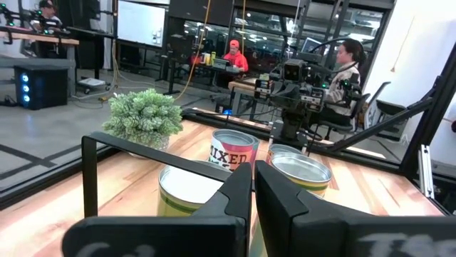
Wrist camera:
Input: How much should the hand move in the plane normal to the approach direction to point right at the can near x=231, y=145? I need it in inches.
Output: left by 0.4; down by 1.9
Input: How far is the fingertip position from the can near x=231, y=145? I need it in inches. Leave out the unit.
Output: 5.9
